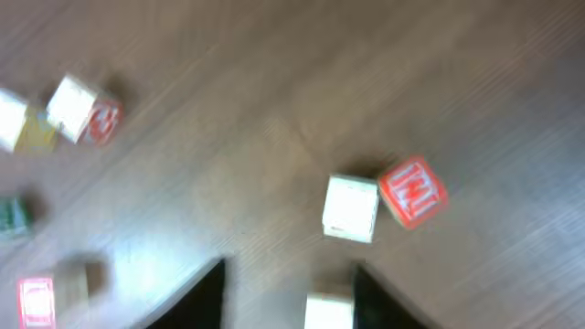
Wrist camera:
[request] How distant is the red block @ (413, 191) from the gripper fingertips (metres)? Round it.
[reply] 0.11 metres
